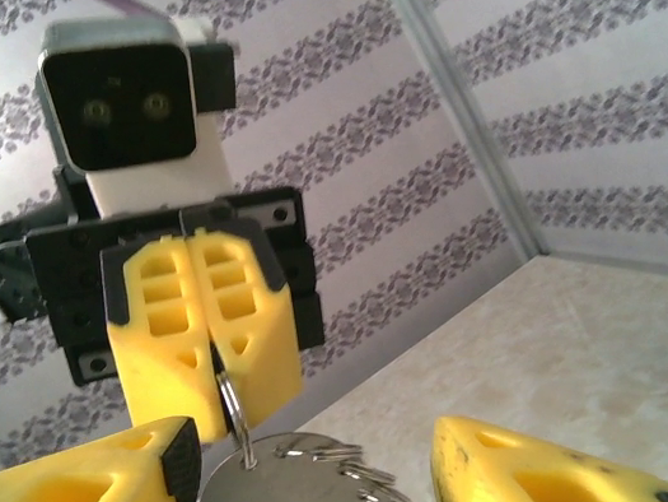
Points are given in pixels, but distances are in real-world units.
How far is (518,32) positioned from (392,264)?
1.290 ft

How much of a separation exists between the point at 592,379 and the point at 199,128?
53.1cm

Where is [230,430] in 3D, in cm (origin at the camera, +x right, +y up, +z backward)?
(-2.5, -4.4, -12.2)

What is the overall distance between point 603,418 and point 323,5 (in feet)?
2.227

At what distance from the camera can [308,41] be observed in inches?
30.78

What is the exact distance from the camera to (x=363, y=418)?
0.717 meters

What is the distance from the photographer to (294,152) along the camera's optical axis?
2.606 feet

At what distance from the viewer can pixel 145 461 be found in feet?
0.234

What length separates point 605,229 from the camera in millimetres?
752

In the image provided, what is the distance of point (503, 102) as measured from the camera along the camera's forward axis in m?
0.785

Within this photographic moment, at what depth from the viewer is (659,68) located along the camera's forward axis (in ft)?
1.767

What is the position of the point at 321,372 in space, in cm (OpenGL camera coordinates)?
(-2.2, -20.5, -84.4)

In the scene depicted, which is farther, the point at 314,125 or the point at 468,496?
the point at 314,125

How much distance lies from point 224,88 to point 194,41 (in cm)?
1.8

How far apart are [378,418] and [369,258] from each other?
0.877 ft

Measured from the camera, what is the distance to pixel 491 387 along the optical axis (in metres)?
0.627

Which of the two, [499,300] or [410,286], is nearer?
[499,300]

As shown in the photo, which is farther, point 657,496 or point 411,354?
point 411,354

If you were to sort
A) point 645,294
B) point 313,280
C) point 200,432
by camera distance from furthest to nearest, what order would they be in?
point 645,294, point 313,280, point 200,432

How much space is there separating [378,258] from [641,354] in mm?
411

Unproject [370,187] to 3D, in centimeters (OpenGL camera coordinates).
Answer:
(6.0, 10.4, -83.6)

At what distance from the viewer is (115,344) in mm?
126

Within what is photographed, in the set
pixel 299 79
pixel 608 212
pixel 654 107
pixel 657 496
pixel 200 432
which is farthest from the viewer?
pixel 299 79
